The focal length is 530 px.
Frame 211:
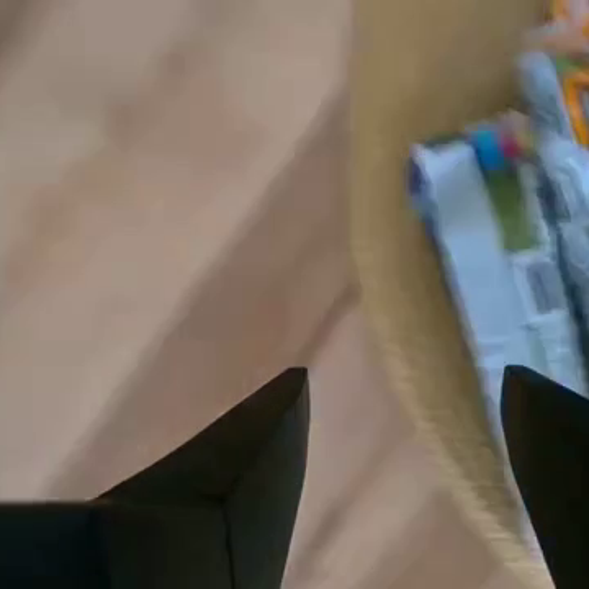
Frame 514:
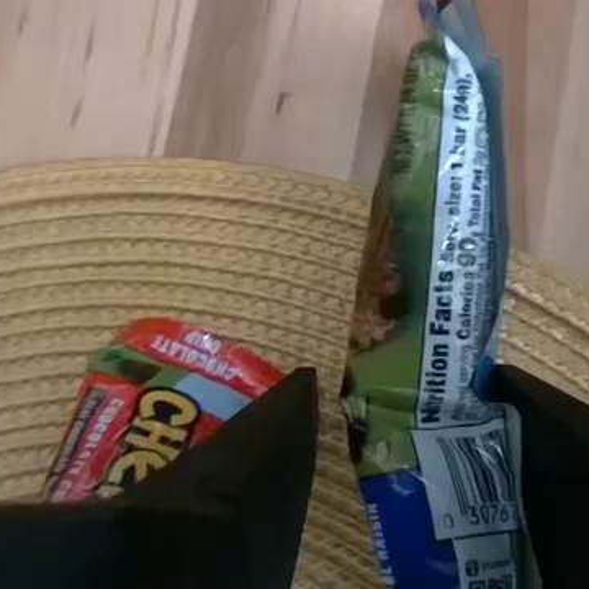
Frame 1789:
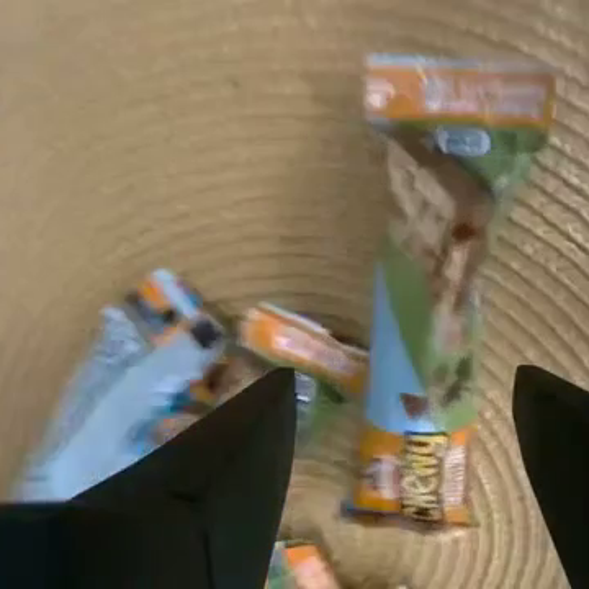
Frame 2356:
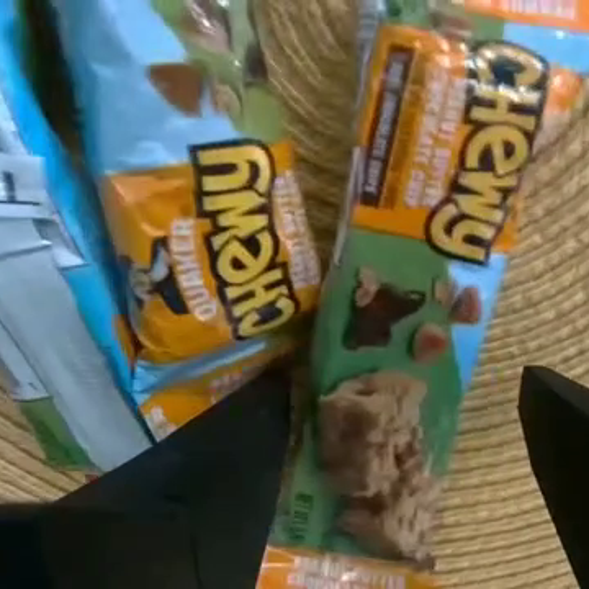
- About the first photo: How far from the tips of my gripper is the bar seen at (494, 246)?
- 5.1 cm
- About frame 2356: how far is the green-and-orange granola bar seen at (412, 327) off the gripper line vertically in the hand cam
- up by 1.9 cm
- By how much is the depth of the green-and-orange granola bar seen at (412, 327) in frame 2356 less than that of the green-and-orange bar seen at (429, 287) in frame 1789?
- 4.3 cm
